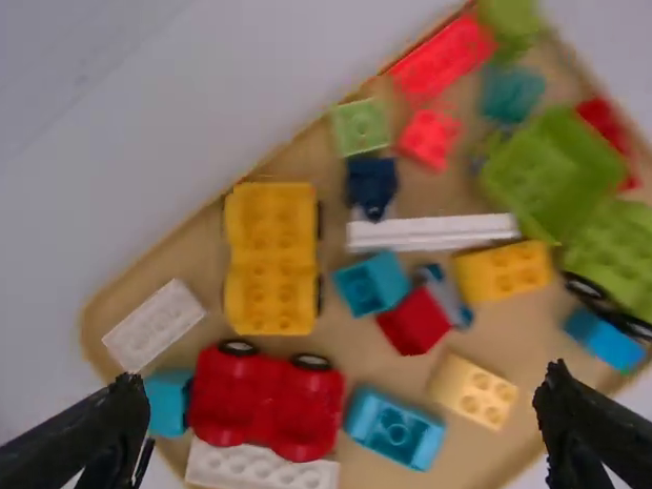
Tell me the distance from the camera to the teal block at column 395, row 428. Give it in millimeters. A rough figure will do. Say it as you would aloud. Two hundred sixty-two millimetres
Find the depth of the paler yellow block at column 472, row 391. Give it in millimeters. A rough figure will do. Say it as you would aloud. Two hundred sixty-two millimetres
Estimate how far from the lens the point at column 222, row 231 is. Give it in millimeters. A rough figure will do. Say it as you would aloud. Two hundred eighty-five millimetres
need distance the teal block at column 395, row 428 to the point at column 407, row 445
Give it in millimeters. A rough figure will do. Say it as you would aloud. Thirteen millimetres
Kindly provide the distance between the paler yellow block at column 472, row 391 and the deep yellow block at column 503, row 269. Give it in millimeters. A rough figure will do. Say it as you would aloud. Eighty-two millimetres
Tell me the distance from the viewpoint to the deep yellow block at column 503, row 269. Give it in millimeters. A rough figure will do. Say it as you would aloud. Two hundred sixty-four millimetres
Find the depth of the point at column 532, row 177. Give it in millimeters. A rough figure will do. Say it as you would aloud. Two hundred fifty-six millimetres
